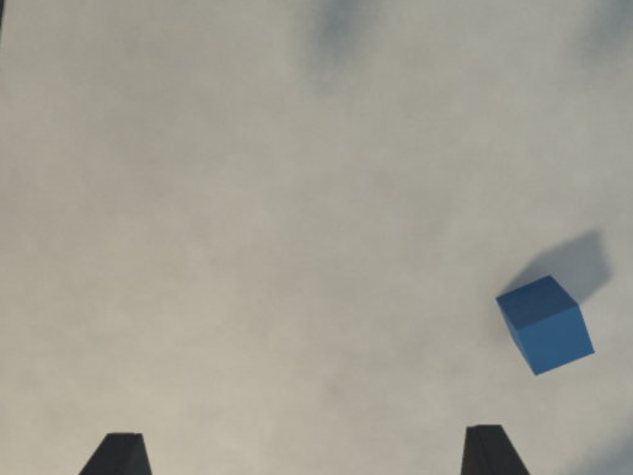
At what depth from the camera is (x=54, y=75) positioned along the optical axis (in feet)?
0.714

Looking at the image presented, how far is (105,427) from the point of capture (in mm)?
299

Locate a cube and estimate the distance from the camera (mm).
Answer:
[546, 325], 227 mm

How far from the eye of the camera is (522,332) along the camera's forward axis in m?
0.229

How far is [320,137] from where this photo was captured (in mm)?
225

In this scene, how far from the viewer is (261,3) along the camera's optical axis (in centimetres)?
20.4

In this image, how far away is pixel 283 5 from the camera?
204 mm

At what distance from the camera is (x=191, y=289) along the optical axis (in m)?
0.260

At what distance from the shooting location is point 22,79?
21.9 cm

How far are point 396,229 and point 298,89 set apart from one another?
86 mm

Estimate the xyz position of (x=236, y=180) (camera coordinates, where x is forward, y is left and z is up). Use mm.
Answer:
(235, 39, 28)

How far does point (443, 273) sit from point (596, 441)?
169mm

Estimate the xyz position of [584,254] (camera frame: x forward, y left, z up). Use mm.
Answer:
(246, -145, -9)

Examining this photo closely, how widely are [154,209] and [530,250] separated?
198 millimetres
